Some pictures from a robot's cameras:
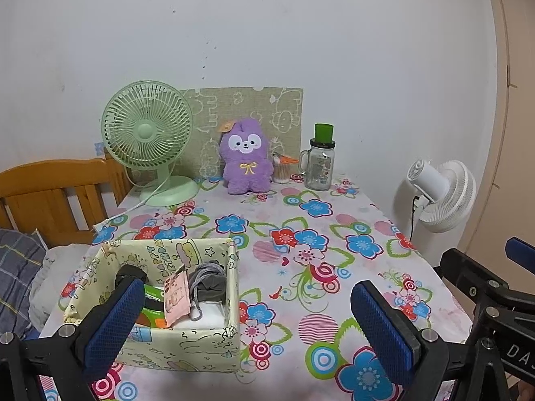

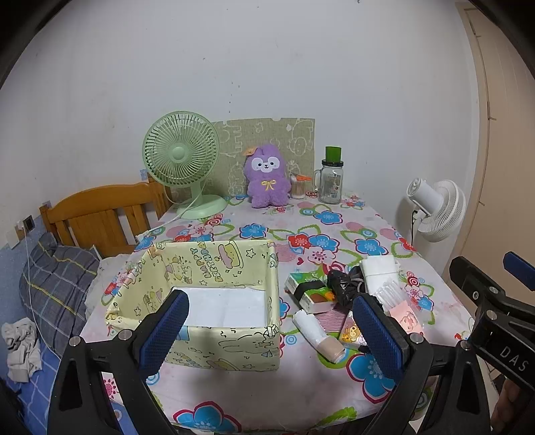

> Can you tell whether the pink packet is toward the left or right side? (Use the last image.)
Right.
